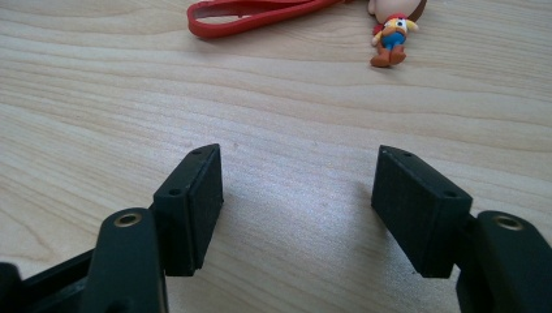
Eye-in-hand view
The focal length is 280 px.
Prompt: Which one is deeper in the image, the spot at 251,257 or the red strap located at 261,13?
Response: red strap located at 261,13

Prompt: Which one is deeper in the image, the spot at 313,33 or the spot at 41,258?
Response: spot at 313,33

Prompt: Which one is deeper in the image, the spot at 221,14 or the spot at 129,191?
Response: spot at 221,14

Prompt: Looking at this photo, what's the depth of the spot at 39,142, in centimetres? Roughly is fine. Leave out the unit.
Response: 12

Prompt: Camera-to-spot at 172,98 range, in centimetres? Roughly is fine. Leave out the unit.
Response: 13

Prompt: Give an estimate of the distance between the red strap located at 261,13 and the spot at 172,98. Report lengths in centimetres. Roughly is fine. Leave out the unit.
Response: 6

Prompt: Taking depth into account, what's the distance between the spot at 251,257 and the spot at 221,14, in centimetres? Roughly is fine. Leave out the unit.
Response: 12

